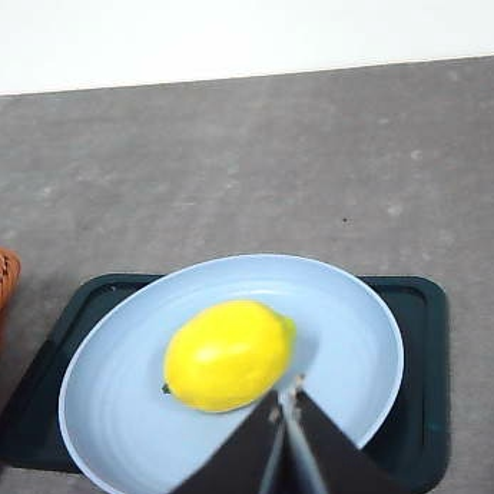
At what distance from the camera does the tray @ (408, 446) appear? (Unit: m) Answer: 0.345 meters from the camera.
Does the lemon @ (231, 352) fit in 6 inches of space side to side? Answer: yes
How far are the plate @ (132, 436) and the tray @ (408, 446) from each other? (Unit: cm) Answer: That's roughly 15.4 centimeters.
